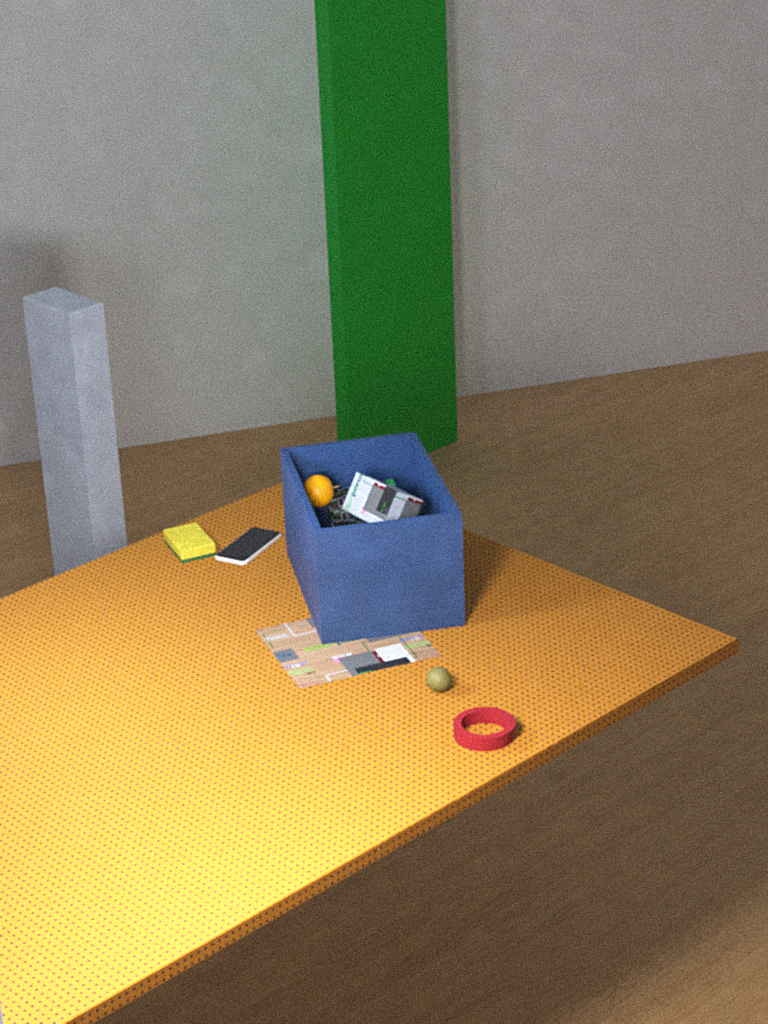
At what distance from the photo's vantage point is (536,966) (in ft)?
13.818

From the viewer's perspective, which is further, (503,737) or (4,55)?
(4,55)

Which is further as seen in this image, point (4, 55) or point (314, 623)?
point (4, 55)

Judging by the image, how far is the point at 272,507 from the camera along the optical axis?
14.436 ft

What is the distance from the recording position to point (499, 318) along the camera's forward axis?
266.84 inches

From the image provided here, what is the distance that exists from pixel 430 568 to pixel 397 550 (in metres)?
0.072

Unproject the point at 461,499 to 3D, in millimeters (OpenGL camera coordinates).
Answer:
(218, 35, -6156)

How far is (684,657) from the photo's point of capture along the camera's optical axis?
3777 millimetres

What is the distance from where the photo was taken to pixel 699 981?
4150 mm

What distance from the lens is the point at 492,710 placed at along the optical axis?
141.44 inches

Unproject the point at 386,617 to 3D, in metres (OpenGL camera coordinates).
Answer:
(0.004, -0.186, -3.873)

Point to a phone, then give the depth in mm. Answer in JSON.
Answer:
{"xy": [248, 546], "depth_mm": 4223}

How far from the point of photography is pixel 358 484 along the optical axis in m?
3.979

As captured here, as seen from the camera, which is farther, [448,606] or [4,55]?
[4,55]

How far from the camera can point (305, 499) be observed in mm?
3900

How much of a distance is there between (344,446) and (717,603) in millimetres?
1714

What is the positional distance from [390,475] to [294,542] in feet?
0.787

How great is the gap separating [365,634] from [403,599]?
0.304 ft

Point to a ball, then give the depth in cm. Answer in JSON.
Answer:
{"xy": [438, 679], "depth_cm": 367.7}
